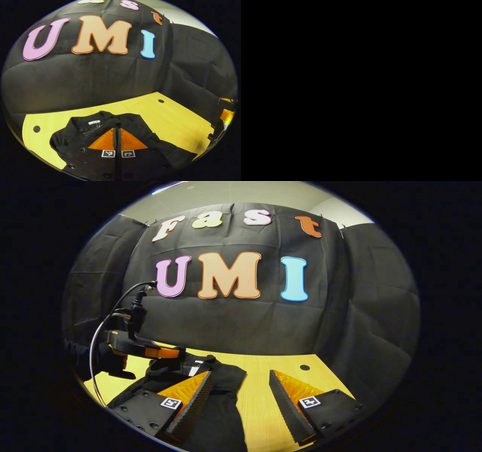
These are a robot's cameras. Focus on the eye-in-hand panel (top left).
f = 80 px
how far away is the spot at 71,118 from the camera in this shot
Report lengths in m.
The spot at 71,118 sits about 0.291 metres away.

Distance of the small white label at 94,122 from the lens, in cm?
31.5 centimetres, roughly.

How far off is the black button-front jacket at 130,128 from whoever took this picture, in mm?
About 302 millimetres from the camera.

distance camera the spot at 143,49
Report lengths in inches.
It's 18.2 inches away.

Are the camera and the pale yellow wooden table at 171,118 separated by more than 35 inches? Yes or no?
No

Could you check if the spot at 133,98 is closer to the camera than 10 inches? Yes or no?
No

